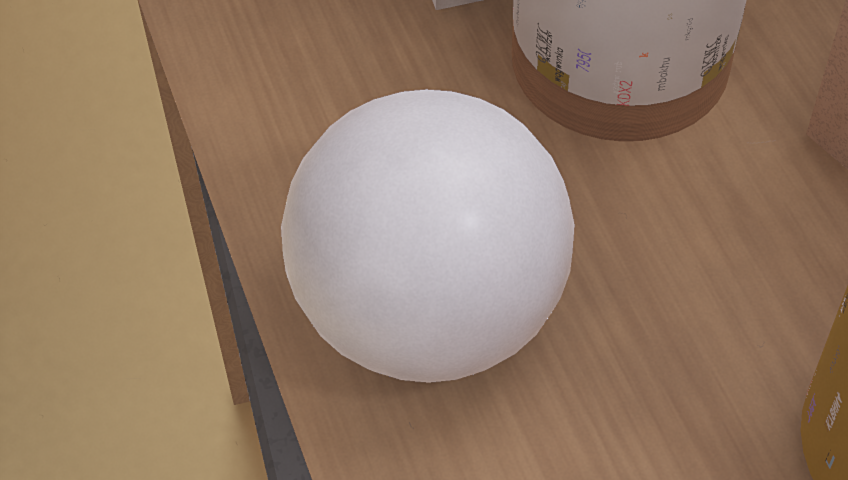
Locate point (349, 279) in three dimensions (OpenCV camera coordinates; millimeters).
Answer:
(-16, 8, 327)

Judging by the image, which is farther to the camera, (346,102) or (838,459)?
(346,102)

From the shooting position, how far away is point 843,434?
1.066 ft

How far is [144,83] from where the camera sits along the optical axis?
151.8 cm

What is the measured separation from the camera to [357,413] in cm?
36.6

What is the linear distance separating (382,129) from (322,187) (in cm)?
1.8

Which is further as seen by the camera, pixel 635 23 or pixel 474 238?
pixel 635 23

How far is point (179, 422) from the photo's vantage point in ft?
4.27

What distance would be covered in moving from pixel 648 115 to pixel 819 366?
0.09m

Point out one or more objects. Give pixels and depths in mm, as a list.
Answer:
- ball (427, 235): 321 mm

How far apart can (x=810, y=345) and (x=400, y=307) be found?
111 mm

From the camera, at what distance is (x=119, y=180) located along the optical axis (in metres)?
1.45

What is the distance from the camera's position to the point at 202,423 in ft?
4.27

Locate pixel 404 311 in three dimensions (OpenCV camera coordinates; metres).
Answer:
(-0.004, 0.015, 0.326)

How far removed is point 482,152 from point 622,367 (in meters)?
0.07

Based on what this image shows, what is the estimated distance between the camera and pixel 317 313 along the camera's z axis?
340mm

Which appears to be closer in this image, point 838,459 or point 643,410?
point 838,459

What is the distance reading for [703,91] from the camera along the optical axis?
40.6cm
